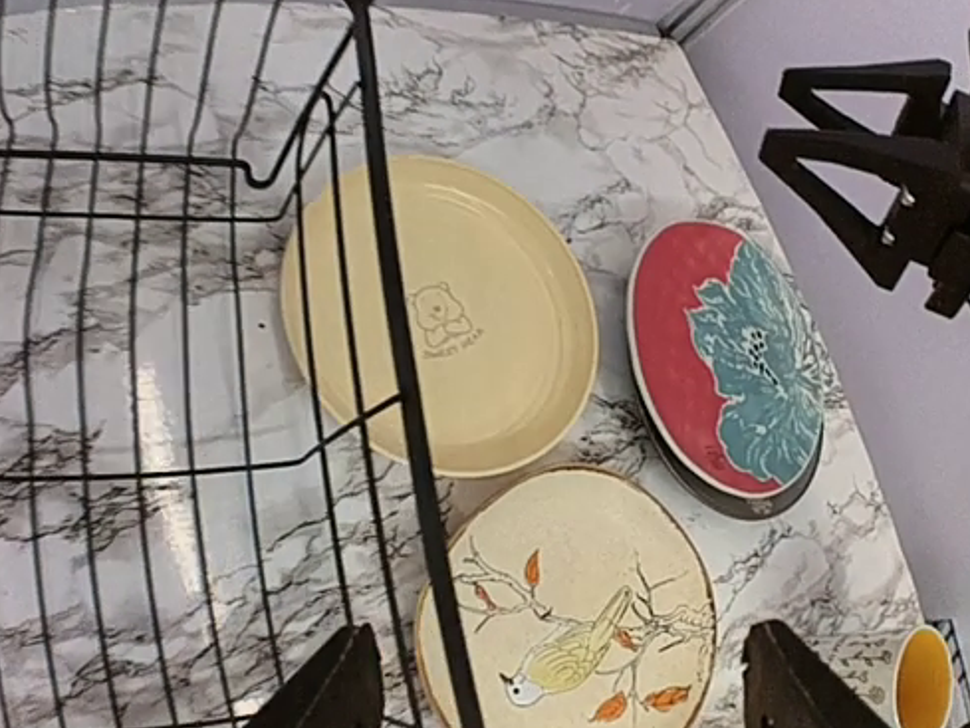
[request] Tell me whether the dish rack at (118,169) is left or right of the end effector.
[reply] Hmm, left.
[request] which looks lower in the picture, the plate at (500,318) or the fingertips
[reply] In the picture, the fingertips appear lower than the plate at (500,318).
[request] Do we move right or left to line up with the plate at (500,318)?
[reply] Pretty sure it's left.
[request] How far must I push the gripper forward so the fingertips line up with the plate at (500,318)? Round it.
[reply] Still 0.32 m.
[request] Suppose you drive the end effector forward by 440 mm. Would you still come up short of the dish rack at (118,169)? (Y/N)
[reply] N
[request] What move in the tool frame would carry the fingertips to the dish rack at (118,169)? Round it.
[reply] Go 0.25 m left, 0.03 m up and 0.26 m forward.
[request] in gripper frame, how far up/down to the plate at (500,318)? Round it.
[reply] The gripper's vertical error to the plate at (500,318), expressed in its own frame, is 0.09 m down.
